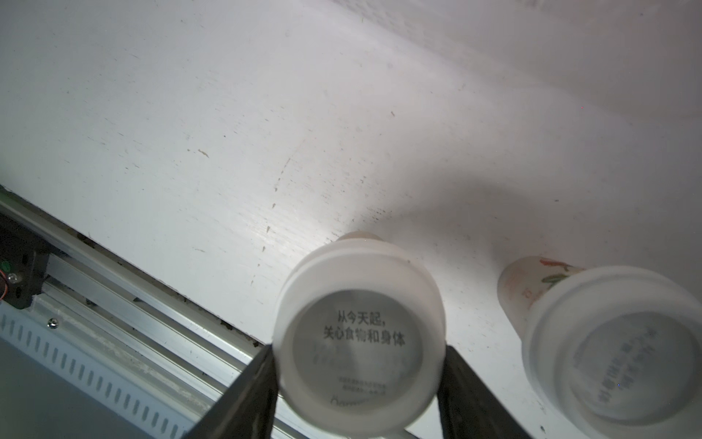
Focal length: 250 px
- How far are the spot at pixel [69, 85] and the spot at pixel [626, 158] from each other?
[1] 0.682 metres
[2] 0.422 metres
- 2
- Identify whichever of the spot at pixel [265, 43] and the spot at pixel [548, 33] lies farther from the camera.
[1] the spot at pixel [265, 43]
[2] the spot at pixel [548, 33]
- 1
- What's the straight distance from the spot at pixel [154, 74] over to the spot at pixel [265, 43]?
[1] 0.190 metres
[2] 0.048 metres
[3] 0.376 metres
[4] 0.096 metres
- 4
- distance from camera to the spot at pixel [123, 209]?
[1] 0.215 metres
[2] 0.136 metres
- 1
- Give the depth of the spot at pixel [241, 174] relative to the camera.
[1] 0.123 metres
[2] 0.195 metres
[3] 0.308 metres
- 2
